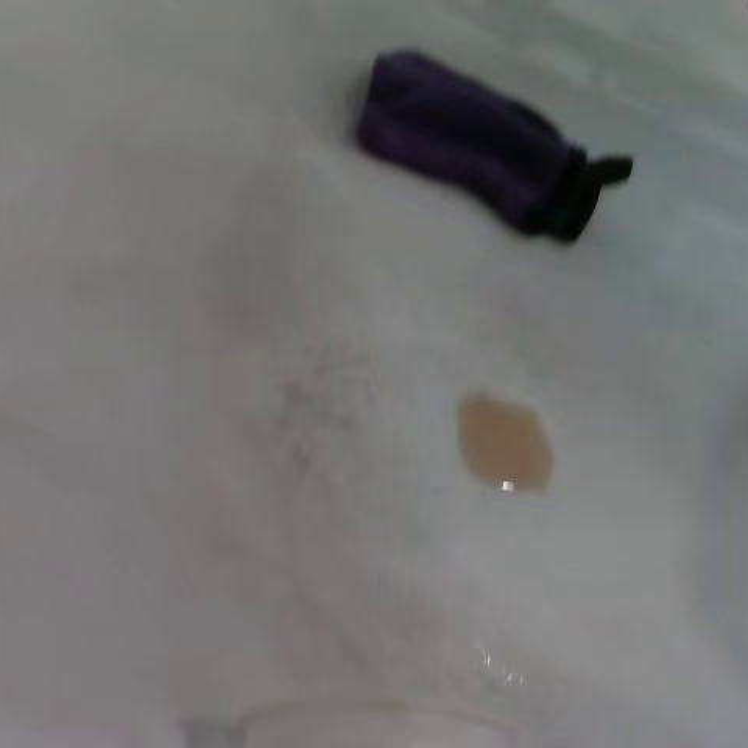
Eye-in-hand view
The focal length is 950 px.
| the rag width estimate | 5.0 centimetres. |
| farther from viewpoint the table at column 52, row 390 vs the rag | The rag. |
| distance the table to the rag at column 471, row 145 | 24.5 centimetres. |
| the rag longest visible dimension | 12.5 centimetres. |
